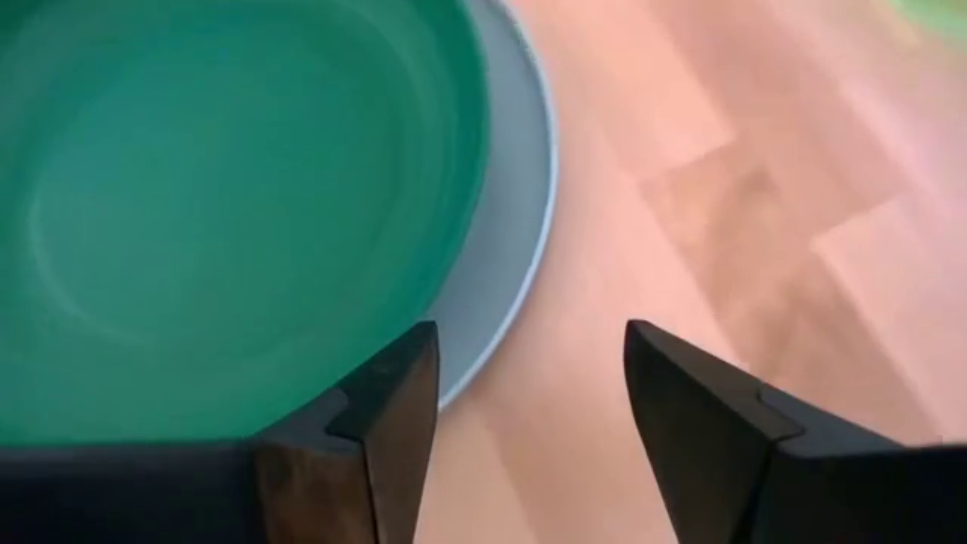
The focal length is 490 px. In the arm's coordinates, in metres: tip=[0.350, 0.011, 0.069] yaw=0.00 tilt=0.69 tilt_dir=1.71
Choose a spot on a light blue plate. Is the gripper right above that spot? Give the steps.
Light blue plate: at (512, 227)
Where the gripper would land: (537, 390)
Gap right in the picture ~ -0.007 m
Gap up in the picture ~ 0.058 m
Picture right, in the arm's axes = (cos(yaw), sin(yaw)) = (cos(0.00), sin(0.00)) = (1.000, 0.000)
Picture up, in the arm's axes = (-sin(yaw), cos(yaw)) = (0.000, 1.000)
Move = gap right * picture right + gap up * picture up = -0.007 * (1.000, 0.000) + 0.058 * (0.000, 1.000) = (-0.007, 0.058) m
New position = tip + move = (0.350, 0.011) + (-0.007, 0.058) = (0.343, 0.069) m
Length of the move = sqrt((-0.007)**2 + 0.058**2) = 0.058 m
Lined up (within 0.02 m)? 0.058 >= 0.02, so no
